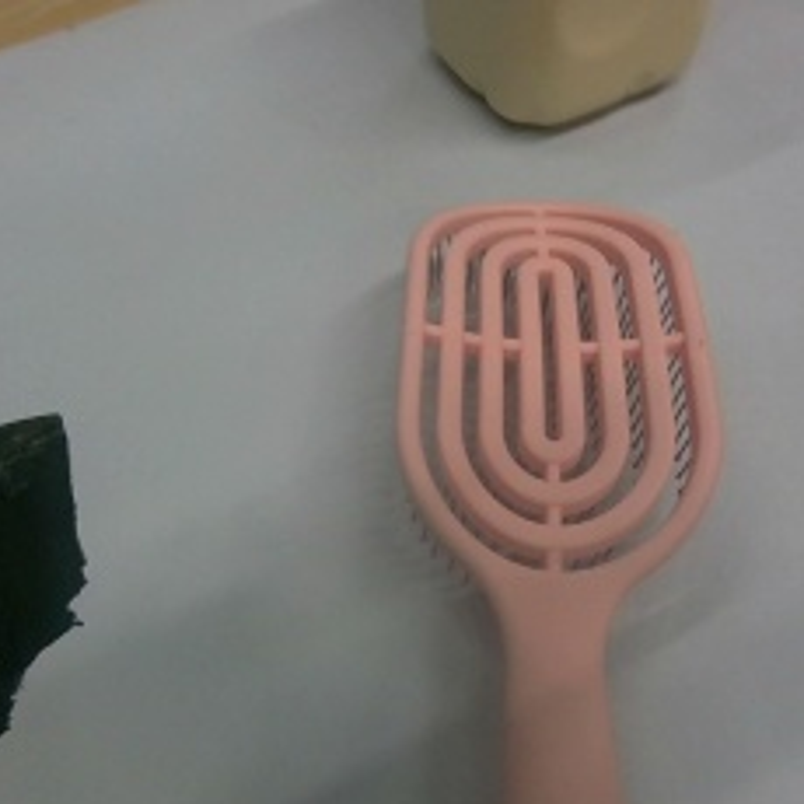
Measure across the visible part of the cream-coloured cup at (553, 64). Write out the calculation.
Physical size ~ 8.6 cm
Edge pixels: (445, 64), (686, 64)
Size in the image = 686 - 445 = 241 px
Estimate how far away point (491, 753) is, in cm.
16.9
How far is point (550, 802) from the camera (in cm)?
13.9
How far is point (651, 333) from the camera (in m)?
0.18
